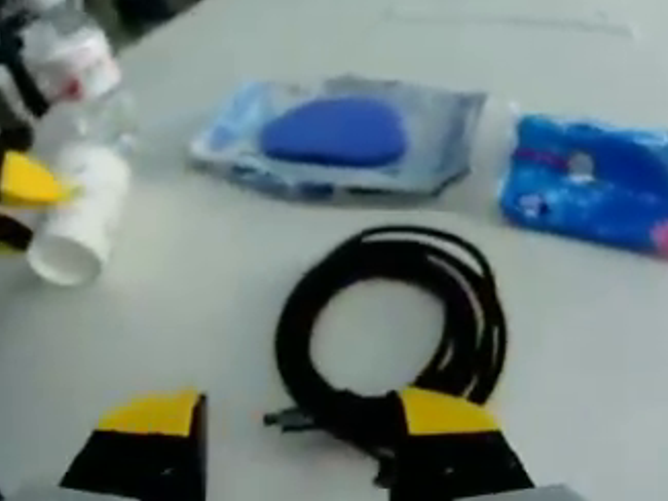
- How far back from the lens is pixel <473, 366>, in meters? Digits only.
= 0.170
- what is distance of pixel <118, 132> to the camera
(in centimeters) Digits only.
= 36.3
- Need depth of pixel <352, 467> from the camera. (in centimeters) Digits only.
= 16.0
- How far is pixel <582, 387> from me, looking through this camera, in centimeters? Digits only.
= 15.8
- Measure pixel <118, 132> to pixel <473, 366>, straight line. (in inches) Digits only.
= 14.1
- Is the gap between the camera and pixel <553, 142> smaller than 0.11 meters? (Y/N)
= N
